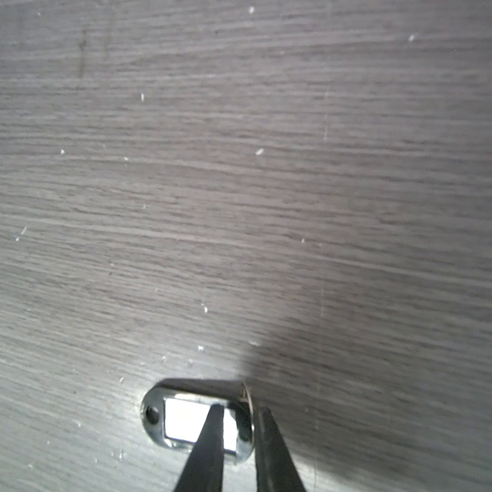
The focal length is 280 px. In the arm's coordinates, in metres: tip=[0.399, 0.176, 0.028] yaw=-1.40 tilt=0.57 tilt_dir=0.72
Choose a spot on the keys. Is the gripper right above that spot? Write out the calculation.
Keys: at (190, 419)
Where the gripper would land: (244, 407)
Gap right in the picture ≈ -0.022 m
Gap up in the picture ≈ -0.007 m
Picture right, in the arm's axes = (cos(yaw), sin(yaw)) = (cos(-1.40), sin(-1.40)) = (0.170, -0.985)
Picture up, in the arm's axes = (-sin(yaw), cos(yaw)) = (0.985, 0.170)
Move = gap right × picture right + gap up × picture up = -0.022 × (0.170, -0.985) + (-0.007) × (0.985, 0.170) = (-0.011, 0.020) m
New position = tip + move = (0.399, 0.176) + (-0.011, 0.020) = (0.388, 0.196) m
Distance to move = √((-0.011)² + 0.020²) = 0.023 m
Lined up (within 0.02 m)? 0.023 ≥ 0.02, so no
